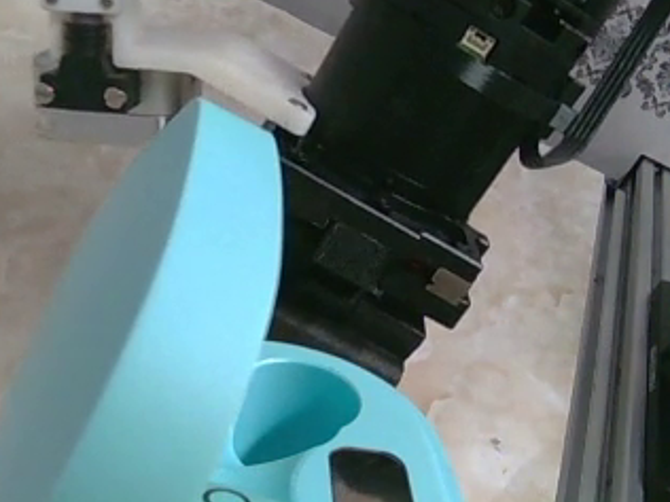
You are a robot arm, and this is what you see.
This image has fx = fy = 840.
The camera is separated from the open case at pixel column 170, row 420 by 0.050 m.
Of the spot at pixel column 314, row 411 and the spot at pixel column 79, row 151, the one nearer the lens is the spot at pixel column 314, row 411.
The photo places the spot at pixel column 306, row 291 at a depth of 0.215 m.
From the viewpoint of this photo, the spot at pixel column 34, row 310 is 0.334 m away.
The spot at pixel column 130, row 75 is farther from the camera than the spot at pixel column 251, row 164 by 0.143 m.
